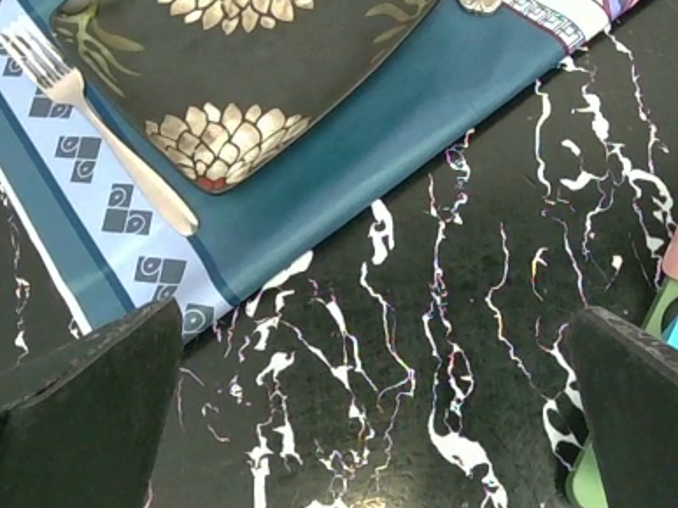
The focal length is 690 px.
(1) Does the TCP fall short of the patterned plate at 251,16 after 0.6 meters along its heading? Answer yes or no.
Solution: No
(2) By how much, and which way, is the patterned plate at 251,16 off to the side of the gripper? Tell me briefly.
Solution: For the patterned plate at 251,16: 0.083 meters left.
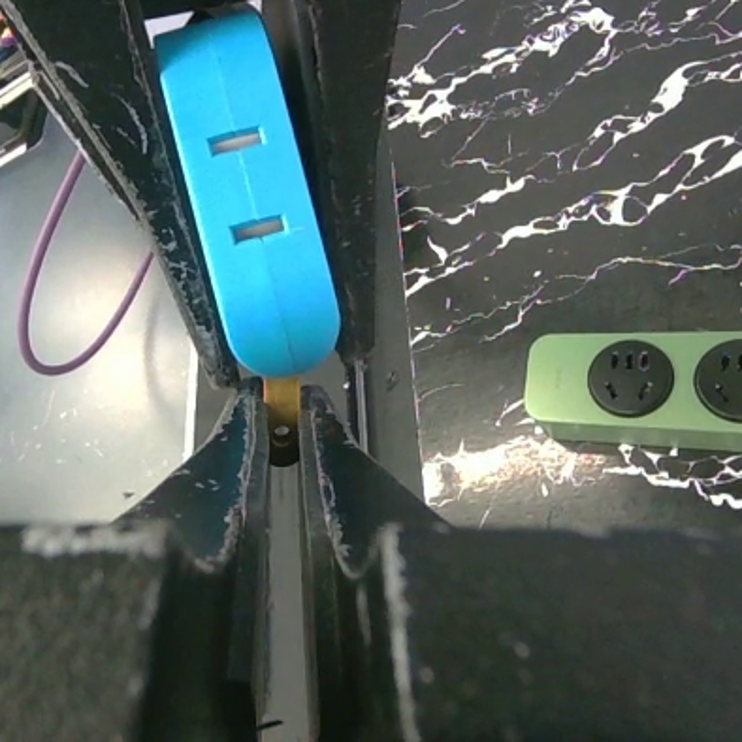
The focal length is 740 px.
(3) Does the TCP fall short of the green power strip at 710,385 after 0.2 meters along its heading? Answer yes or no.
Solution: No
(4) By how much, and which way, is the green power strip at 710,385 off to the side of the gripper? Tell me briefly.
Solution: For the green power strip at 710,385: 0.180 meters right.
